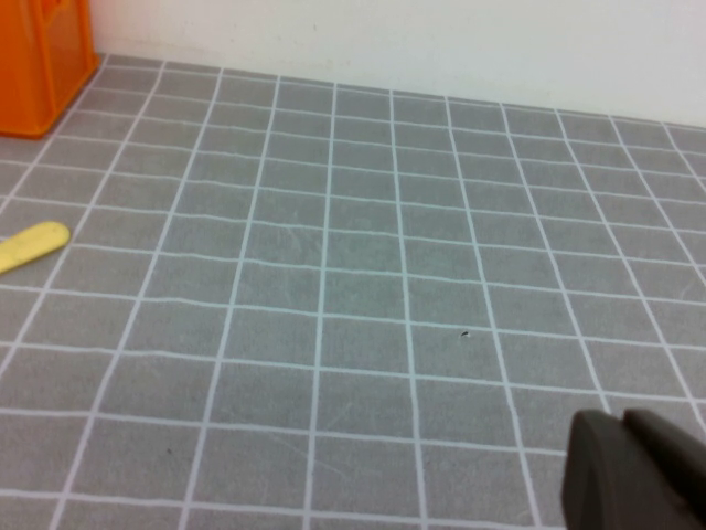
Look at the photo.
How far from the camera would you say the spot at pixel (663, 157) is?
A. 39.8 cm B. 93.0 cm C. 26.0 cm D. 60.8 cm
D
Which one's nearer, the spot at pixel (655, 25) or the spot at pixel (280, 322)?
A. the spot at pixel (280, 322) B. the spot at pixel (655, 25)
A
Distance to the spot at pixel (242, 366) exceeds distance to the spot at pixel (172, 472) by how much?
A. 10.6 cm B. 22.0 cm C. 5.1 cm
C
